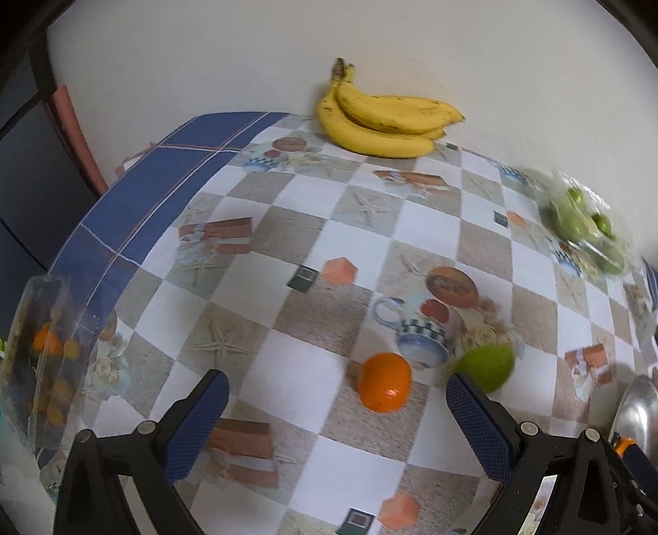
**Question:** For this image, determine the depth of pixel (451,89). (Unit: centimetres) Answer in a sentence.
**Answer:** The estimated depth of pixel (451,89) from the camera is 29.8 cm.

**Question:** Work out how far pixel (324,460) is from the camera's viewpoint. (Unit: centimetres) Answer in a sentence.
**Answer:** Seen from the camera, pixel (324,460) lies at a depth of 14.1 cm.

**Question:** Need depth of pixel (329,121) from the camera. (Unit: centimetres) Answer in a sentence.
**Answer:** Seen from the camera, pixel (329,121) lies at a depth of 31.9 cm.

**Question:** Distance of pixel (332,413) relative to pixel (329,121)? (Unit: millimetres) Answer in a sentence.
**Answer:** The segment joining pixel (329,121) and pixel (332,413) has a length of 338 mm.

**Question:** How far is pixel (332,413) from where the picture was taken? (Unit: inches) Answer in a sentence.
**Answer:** From the lens, pixel (332,413) is about 6.3 in away.

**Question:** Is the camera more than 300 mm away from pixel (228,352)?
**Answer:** Nope

